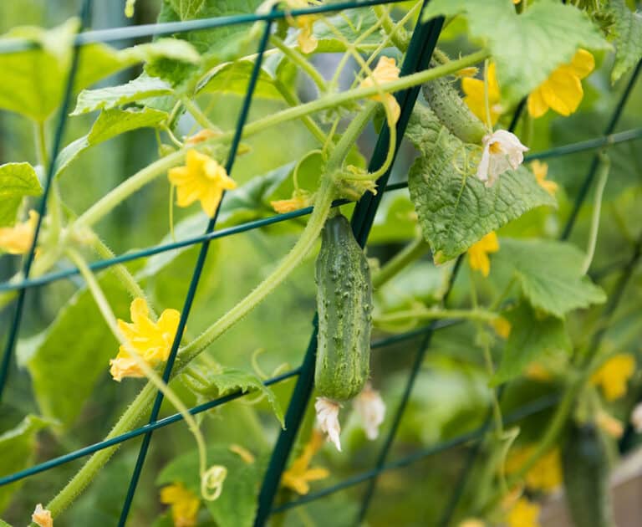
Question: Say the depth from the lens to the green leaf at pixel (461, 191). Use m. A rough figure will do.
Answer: around 0.72 meters

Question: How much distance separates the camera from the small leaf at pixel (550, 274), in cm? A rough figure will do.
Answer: around 83 centimeters

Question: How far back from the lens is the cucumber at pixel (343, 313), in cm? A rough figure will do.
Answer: around 68 centimeters

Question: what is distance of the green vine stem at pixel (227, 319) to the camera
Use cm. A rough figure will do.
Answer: around 67 centimeters

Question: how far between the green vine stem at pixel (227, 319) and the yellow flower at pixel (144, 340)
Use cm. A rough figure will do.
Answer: around 5 centimeters

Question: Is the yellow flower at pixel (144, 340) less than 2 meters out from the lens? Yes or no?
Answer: yes

